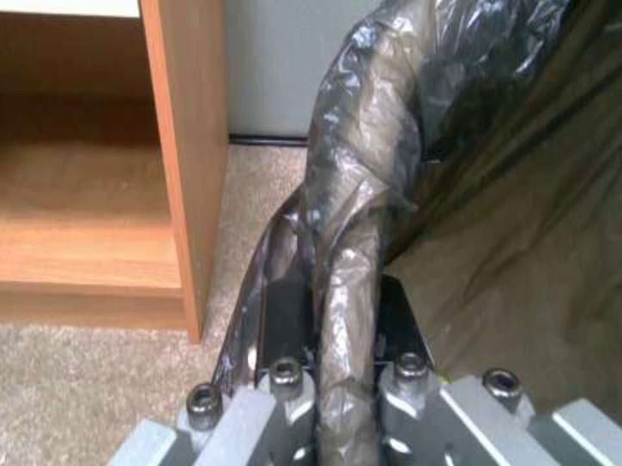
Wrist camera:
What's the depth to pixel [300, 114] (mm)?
703 mm
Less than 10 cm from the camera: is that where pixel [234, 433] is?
Yes
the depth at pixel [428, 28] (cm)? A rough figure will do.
12 cm
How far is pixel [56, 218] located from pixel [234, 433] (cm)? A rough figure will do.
50 cm
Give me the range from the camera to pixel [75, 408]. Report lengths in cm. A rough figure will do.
43 cm
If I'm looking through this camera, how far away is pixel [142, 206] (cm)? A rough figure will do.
51 cm
